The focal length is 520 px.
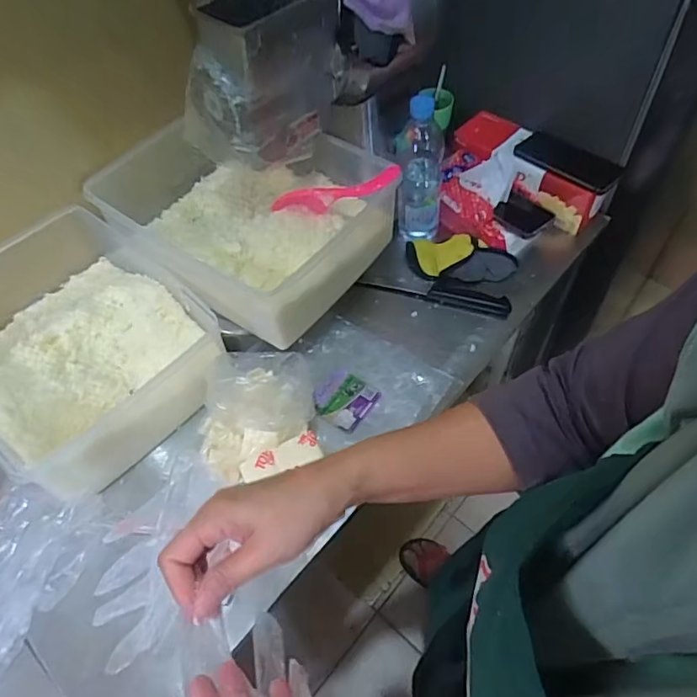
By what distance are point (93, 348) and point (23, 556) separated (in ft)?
0.950

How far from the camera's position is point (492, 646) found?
0.241 meters

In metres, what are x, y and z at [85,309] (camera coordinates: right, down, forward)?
(-0.387, -0.058, 0.765)

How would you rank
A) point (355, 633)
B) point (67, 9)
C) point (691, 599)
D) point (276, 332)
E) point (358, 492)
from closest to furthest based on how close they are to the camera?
point (691, 599) → point (358, 492) → point (276, 332) → point (67, 9) → point (355, 633)

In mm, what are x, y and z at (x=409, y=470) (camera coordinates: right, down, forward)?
(45, 90, 382)

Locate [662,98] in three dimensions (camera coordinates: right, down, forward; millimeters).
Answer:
(479, -382, 794)

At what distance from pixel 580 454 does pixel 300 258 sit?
0.453 meters

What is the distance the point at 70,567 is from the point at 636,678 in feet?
1.937

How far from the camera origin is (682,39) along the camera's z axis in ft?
2.399

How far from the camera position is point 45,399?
0.669 metres

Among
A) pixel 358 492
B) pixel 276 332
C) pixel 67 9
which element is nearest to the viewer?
pixel 358 492

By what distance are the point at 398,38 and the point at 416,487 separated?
59.2 centimetres

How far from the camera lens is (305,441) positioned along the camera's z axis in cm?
59.6

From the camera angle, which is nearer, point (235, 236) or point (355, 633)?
point (235, 236)

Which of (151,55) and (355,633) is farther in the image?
(355,633)

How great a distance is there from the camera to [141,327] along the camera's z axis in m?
0.740

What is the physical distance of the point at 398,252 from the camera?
882 mm

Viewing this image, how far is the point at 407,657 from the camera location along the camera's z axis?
1173mm

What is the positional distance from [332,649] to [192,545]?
0.990 meters

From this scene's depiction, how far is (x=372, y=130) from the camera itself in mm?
811

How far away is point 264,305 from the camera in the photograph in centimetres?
62.6

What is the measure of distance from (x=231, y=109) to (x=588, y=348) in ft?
1.572

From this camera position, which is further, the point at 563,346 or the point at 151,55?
the point at 563,346
